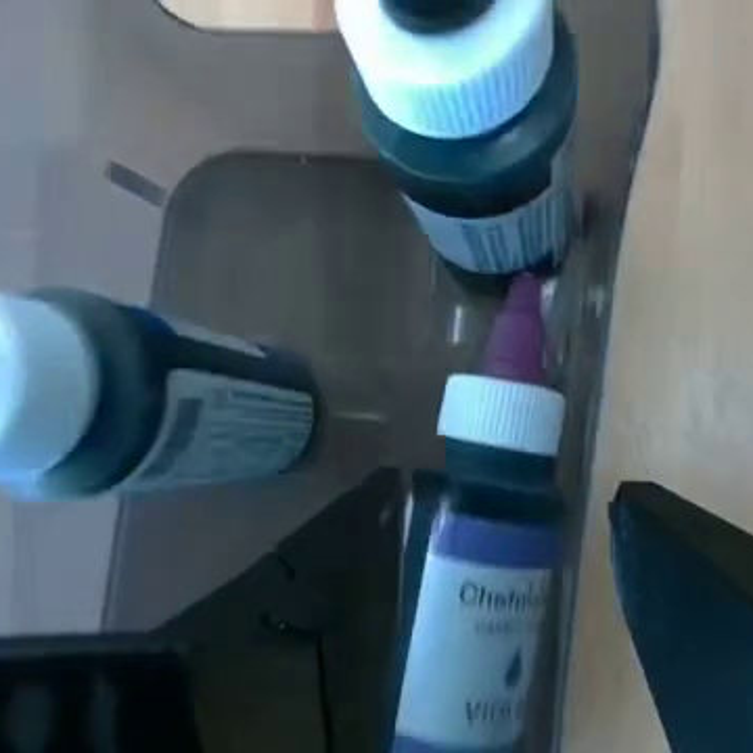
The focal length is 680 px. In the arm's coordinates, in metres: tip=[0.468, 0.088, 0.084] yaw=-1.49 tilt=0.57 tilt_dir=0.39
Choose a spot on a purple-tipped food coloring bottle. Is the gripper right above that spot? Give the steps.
Purple-tipped food coloring bottle: pixel (496, 546)
Spot straight below the gripper: (526, 503)
Error right in the picture ≈ -0.006 m
Error up in the picture ≈ -0.009 m
Picture right, in the arm's axes = (cos(yaw), sin(yaw)) = (cos(-1.49), sin(-1.49)) = (0.081, -0.997)
Picture up, in the arm's axes = (-sin(yaw), cos(yaw)) = (0.997, 0.081)
Move = error right × picture right + error up × picture up = -0.006 × (0.081, -0.997) + (-0.009) × (0.997, 0.081) = (-0.009, 0.005) m
Target = tip + move = (0.468, 0.088) + (-0.009, 0.005) = (0.459, 0.093) m
Length of the move = √((-0.009)² + 0.005²) = 0.010 m
Lined up (within 0.02 m)? 0.010 < 0.02, so yes
